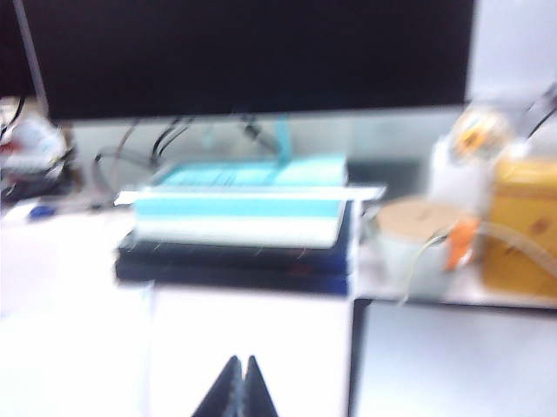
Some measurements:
Input: distance camera point 397,160
Output: 64.2 cm.
Input: distance camera point 282,190
Output: 47.3 cm.
Input: distance camera point 388,269
Output: 43.0 cm.
